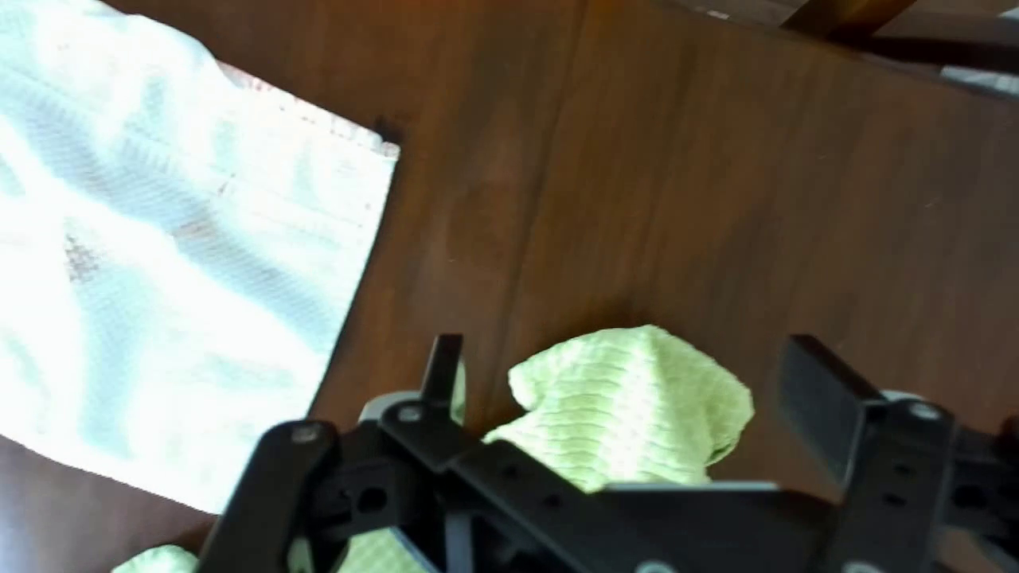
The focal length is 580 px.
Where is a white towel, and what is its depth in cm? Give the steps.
Location: (193, 201)
Edges: (70, 464), (209, 54)
Span in the image = √((209 − 70)² + (464 − 54)²) = 433 px
Physical span ≈ 27.7 cm
Depth = focal length × physical span / span in the image = 580 × 27.7 / 433 = 37.1 cm
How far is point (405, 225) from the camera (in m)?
0.363
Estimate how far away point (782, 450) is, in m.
0.397
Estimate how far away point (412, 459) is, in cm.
10.8
